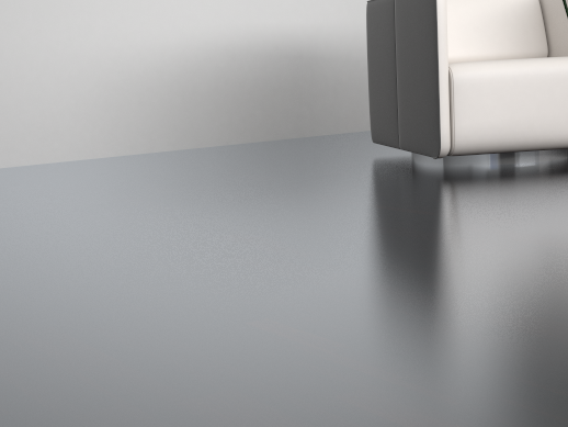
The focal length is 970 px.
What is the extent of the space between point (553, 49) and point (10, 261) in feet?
8.68

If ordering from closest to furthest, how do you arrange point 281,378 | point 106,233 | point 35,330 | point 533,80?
point 281,378, point 35,330, point 106,233, point 533,80

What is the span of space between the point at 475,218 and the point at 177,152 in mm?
2600

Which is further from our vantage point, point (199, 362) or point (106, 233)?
point (106, 233)

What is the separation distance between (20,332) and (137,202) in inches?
58.4

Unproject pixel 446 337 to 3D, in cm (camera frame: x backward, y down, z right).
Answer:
(-142, 18, 24)

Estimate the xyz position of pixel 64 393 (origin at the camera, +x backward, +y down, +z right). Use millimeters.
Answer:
(-1243, 230, -283)

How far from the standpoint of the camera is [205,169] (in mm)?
3901

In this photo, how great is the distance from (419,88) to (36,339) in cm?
230

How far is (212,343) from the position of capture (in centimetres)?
144

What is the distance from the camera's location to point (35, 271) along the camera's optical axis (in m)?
2.02

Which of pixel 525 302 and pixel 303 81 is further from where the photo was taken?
pixel 303 81

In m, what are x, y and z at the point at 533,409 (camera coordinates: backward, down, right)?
(-1.12, 0.22, 0.28)

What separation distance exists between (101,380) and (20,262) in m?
0.91

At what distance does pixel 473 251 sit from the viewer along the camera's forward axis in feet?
6.64

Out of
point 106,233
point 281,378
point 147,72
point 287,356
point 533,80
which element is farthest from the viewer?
point 147,72

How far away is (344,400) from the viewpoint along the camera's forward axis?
1.18 metres

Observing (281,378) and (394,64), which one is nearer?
(281,378)

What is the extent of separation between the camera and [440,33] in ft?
10.9

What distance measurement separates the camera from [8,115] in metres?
4.37

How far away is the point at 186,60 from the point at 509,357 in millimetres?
3781

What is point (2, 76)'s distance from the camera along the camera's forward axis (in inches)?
171

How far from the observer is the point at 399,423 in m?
1.10
